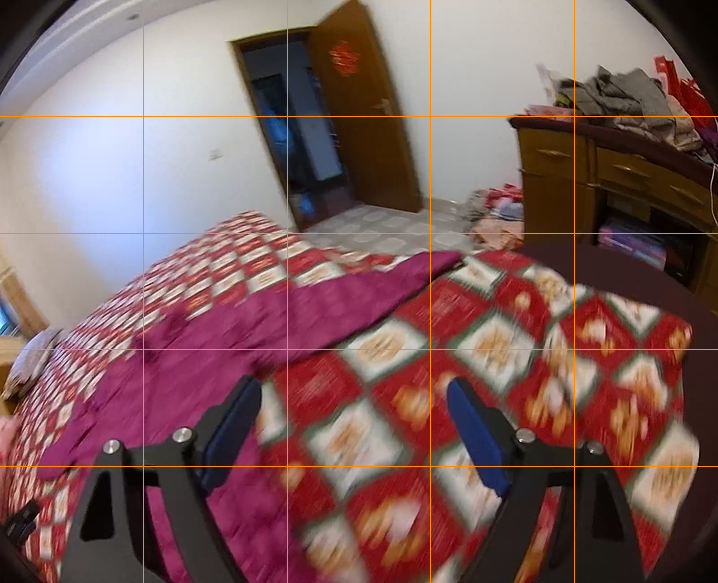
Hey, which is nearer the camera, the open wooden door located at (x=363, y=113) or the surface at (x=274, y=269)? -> surface at (x=274, y=269)
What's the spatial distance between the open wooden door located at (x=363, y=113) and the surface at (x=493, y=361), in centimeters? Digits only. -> 225.9
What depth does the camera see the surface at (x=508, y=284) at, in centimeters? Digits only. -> 28.8
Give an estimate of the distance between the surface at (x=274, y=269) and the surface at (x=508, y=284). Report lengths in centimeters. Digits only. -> 45.4
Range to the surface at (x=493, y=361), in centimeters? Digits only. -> 23.6
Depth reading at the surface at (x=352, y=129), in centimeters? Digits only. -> 205.7
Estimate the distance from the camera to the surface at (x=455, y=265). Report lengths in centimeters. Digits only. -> 36.6
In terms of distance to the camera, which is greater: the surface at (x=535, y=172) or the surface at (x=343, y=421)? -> surface at (x=535, y=172)
